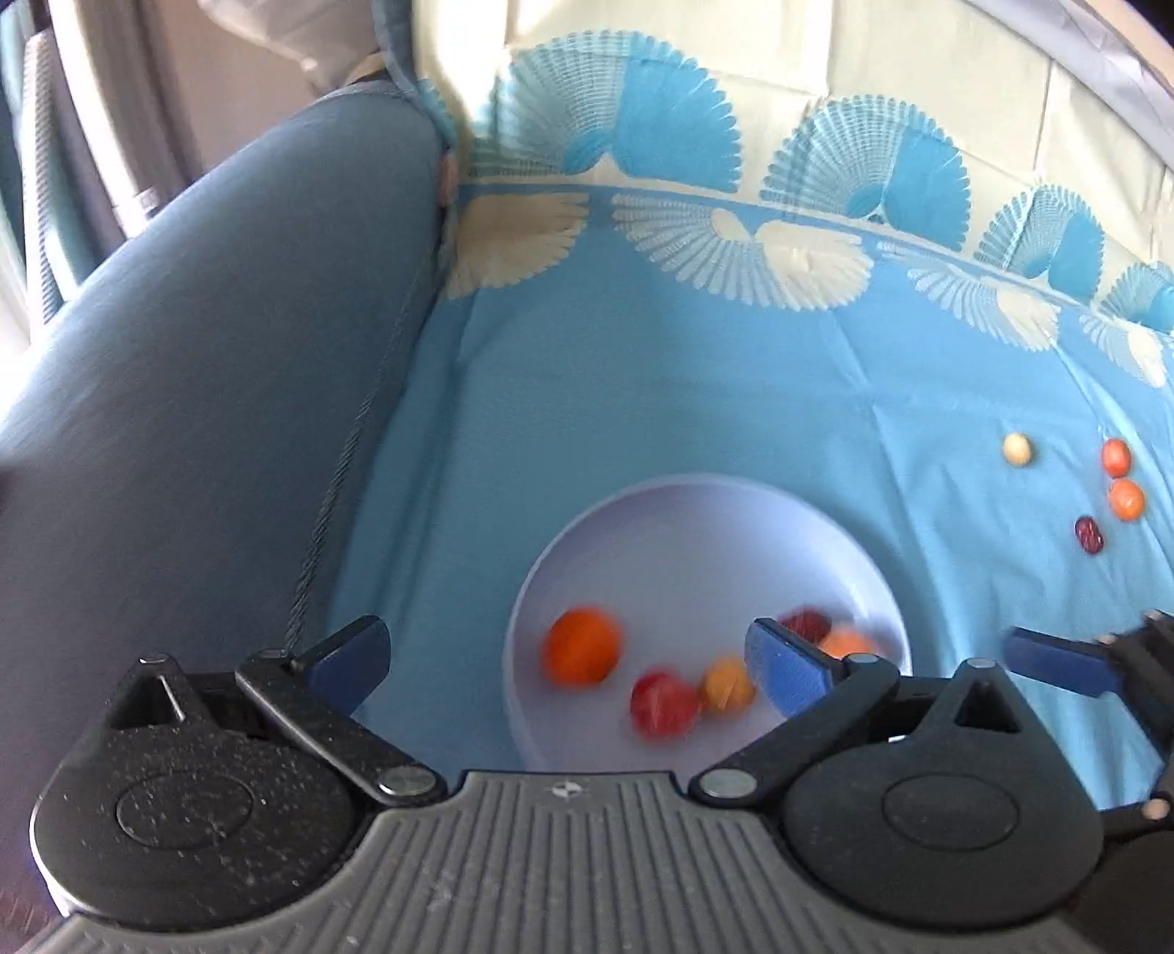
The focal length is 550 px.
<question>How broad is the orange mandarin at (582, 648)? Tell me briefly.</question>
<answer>About 0.036 metres, judging by the image.</answer>
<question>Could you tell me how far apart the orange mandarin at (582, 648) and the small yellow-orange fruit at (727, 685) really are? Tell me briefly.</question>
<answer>Somewhere around 0.067 metres.</answer>
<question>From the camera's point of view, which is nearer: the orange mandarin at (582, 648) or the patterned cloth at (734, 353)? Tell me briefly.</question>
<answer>The orange mandarin, by the look of it.</answer>
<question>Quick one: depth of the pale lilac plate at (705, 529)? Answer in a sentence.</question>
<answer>It's 0.281 metres away.</answer>
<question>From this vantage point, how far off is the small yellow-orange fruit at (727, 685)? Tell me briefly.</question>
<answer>Around 0.223 metres.</answer>
